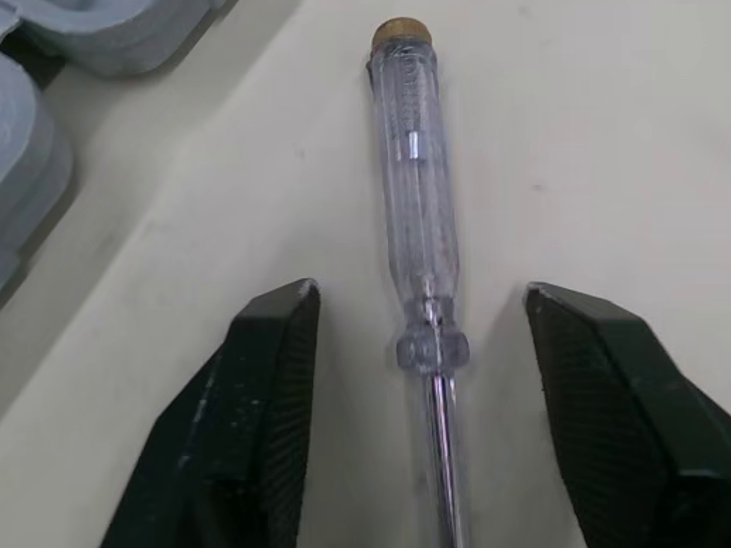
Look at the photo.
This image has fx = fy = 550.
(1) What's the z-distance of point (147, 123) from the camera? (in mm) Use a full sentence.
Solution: Looking through the camera, point (147, 123) is about 110 millimeters away.
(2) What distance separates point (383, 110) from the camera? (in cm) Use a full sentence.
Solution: Along the camera's viewing axis, point (383, 110) is 10.8 centimeters out.
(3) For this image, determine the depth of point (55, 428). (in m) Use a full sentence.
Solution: Looking through the camera, point (55, 428) is about 0.095 meters away.
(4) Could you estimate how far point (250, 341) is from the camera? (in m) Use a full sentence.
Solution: The camera is separated from point (250, 341) by 0.079 meters.
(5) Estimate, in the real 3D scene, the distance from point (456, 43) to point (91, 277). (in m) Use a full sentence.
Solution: Between point (456, 43) and point (91, 277), the distance is 0.086 meters.
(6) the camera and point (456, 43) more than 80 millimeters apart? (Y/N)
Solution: Y.
